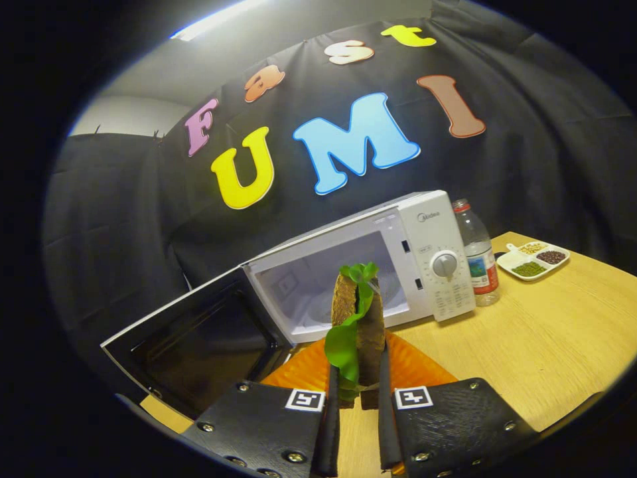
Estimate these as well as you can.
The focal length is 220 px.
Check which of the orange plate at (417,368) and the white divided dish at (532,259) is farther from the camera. white divided dish
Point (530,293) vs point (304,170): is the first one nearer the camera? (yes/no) Yes.
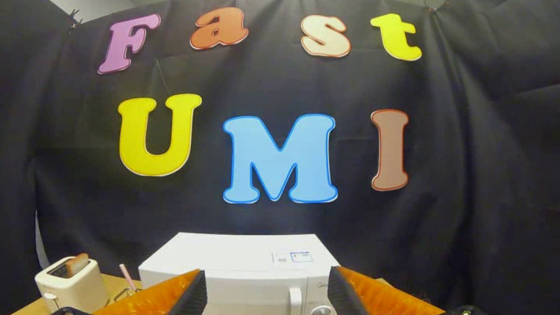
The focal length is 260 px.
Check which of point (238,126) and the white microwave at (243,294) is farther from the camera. point (238,126)
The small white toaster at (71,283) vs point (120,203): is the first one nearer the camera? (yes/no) Yes.
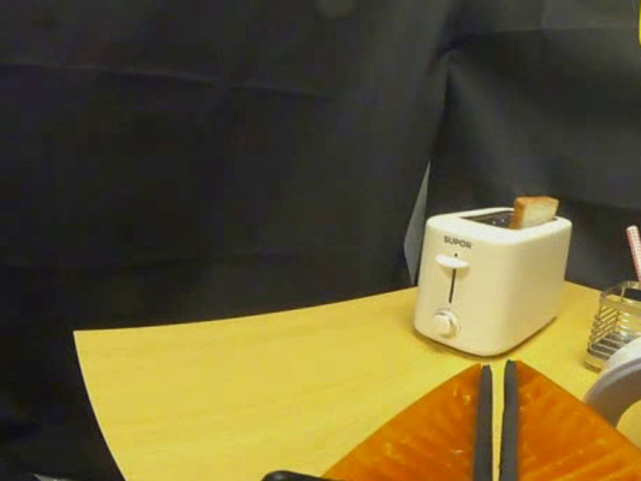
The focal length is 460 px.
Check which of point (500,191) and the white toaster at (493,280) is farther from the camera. point (500,191)
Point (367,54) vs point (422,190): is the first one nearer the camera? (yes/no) Yes.
